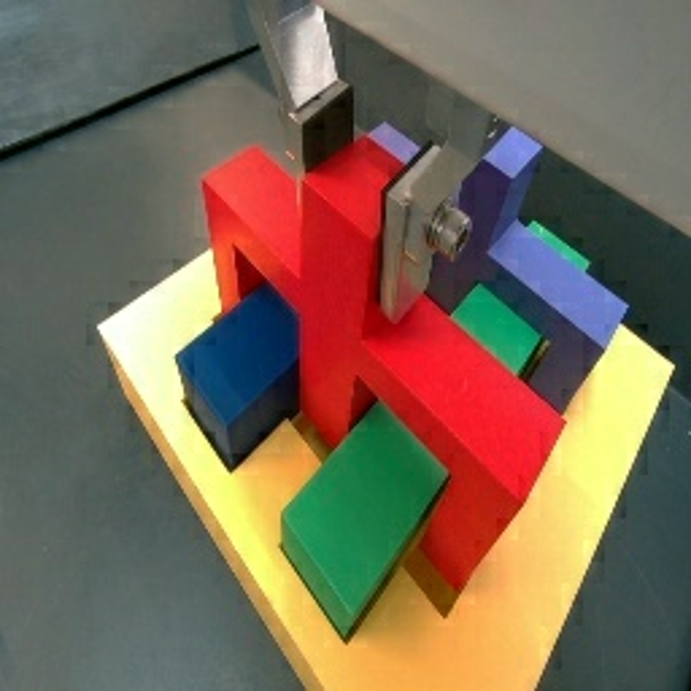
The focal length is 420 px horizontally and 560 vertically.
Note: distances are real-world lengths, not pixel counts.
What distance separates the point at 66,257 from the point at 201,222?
10.0cm

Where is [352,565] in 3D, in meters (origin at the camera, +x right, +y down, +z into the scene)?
(0.005, 0.058, 0.149)

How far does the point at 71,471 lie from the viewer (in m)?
0.24

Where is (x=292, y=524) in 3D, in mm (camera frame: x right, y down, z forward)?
(-16, 49, 154)

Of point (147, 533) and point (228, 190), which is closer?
point (228, 190)

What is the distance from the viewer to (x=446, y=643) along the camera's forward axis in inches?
6.42

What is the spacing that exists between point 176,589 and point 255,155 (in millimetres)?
166

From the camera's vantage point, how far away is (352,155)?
0.14 metres

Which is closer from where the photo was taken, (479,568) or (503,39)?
(503,39)

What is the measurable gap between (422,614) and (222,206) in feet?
0.49

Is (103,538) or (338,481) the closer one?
(338,481)

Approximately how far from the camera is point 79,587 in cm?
21.0

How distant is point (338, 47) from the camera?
0.42 metres

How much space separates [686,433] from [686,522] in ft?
0.18

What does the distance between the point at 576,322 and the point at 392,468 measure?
0.10 meters

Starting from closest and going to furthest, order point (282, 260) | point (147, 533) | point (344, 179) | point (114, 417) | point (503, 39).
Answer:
1. point (503, 39)
2. point (344, 179)
3. point (282, 260)
4. point (147, 533)
5. point (114, 417)

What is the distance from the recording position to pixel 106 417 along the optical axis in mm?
255

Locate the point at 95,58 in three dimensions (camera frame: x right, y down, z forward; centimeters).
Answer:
(-22.8, -20.3, 39.3)

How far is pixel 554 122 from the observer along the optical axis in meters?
0.07

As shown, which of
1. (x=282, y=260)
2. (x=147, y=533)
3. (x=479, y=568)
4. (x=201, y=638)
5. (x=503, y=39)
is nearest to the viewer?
(x=503, y=39)

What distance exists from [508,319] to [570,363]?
0.03m

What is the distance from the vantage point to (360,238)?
0.396ft

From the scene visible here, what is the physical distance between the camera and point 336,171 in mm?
132
